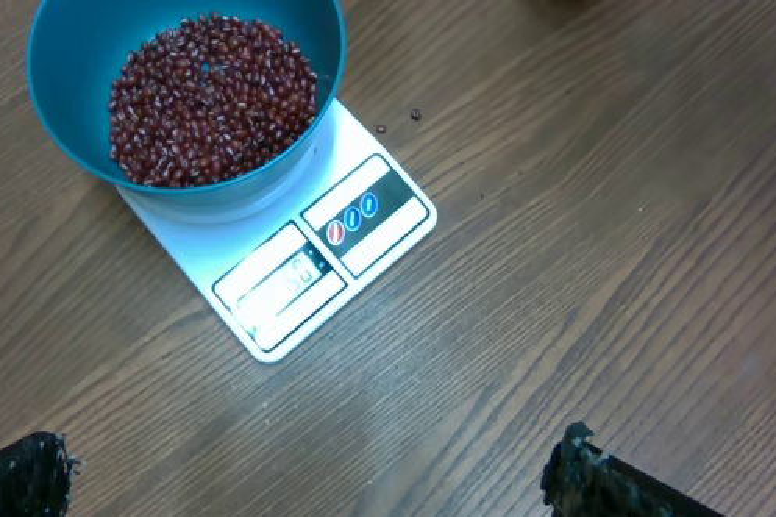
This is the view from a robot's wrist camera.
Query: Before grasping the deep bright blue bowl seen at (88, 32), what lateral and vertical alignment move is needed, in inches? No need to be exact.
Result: 5 inches to the left, 3 inches up.
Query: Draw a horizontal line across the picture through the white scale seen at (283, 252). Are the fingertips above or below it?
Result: Below.
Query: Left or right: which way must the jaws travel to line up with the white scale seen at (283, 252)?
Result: Left.
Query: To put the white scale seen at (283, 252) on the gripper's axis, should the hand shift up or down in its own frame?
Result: Down.
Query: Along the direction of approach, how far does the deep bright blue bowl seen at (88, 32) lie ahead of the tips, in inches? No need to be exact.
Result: Approximately 10 inches.
